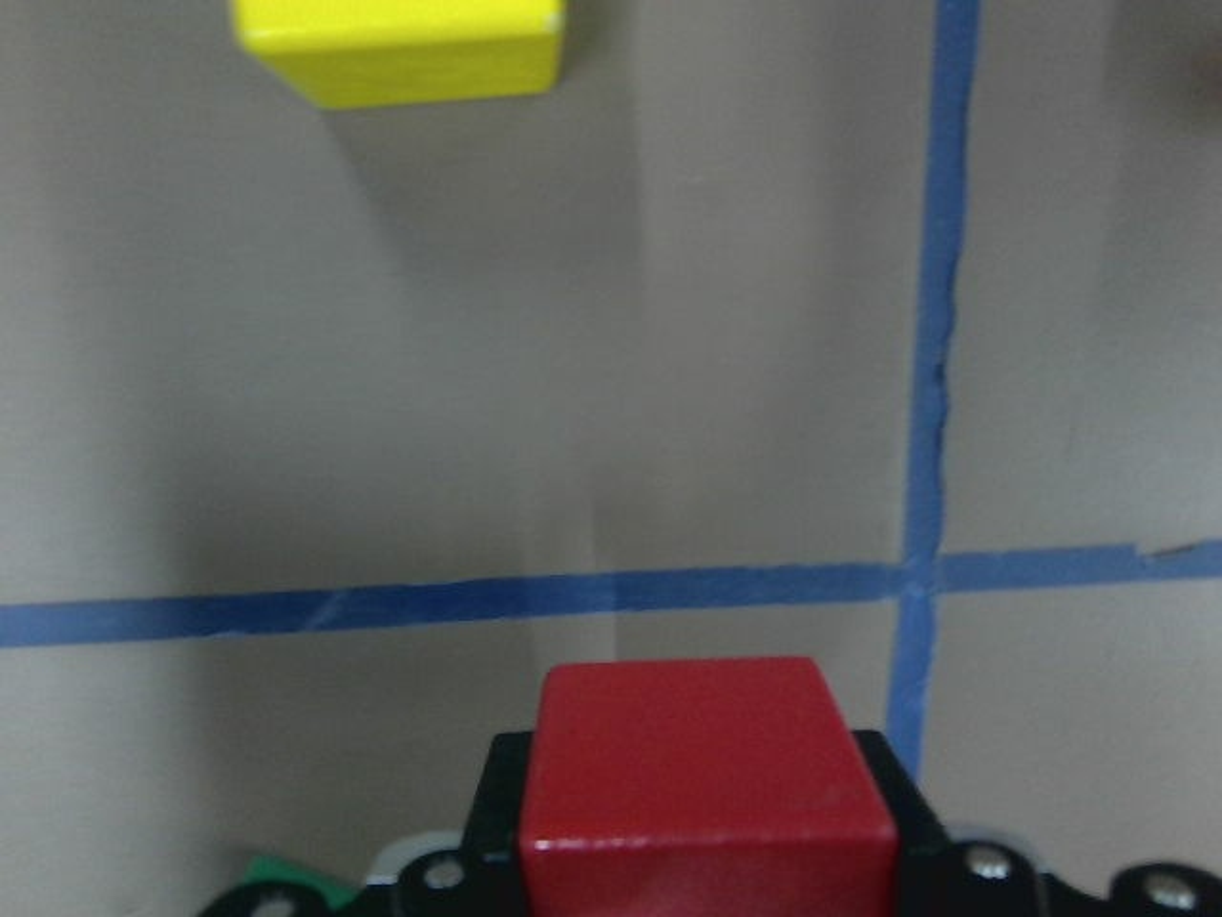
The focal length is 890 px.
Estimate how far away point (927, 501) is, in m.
0.21
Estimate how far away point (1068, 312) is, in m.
0.20
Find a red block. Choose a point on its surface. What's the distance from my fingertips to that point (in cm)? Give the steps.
Where the fingertips would meet: at (684, 779), depth ≈ 16.0 cm
Red block: at (697, 788), depth ≈ 11.7 cm
Forward = object depth − fingertip depth = 11.7 − 16.0 = -4.3 cm
Right of the fingertips ≈ -0.2 cm
Down from the fingertips ≈ -1.5 cm
Total distance = √(forward² + right² + down²) = √((-4.3)² + (-0.2)² + (-1.5)²) = 4.6 cm
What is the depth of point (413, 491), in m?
0.20
